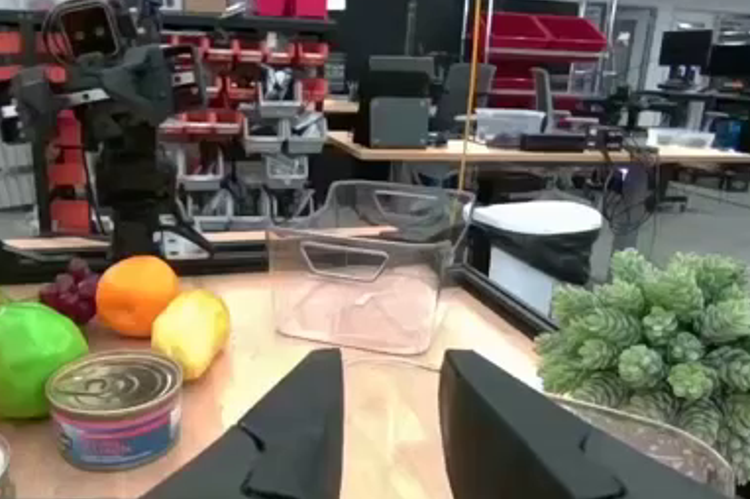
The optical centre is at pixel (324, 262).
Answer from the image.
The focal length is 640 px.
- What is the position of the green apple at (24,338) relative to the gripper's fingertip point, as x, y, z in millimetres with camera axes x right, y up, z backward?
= [-213, -30, -314]
